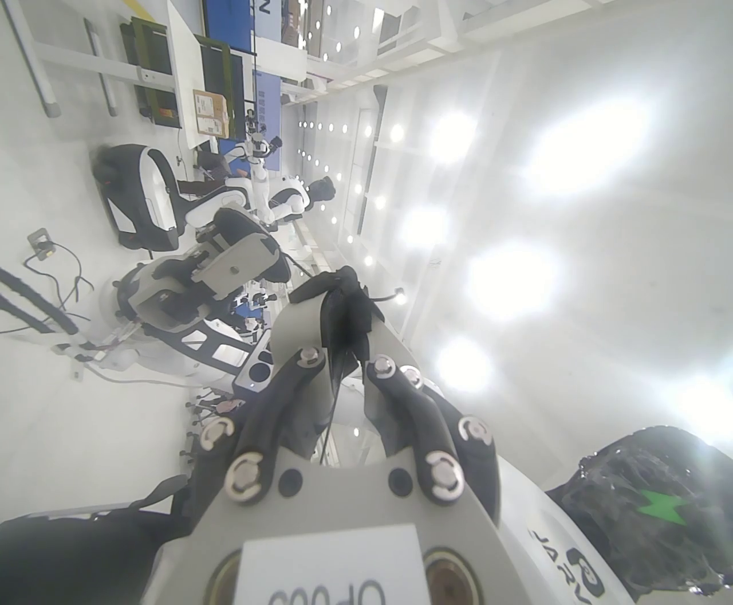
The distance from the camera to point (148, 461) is 210.0 cm.
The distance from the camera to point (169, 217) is 184.4 cm.
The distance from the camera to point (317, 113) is 733.2 cm.
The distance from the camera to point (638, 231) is 262.9 cm.
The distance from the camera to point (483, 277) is 403.1 cm.
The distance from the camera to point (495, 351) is 401.5 cm.
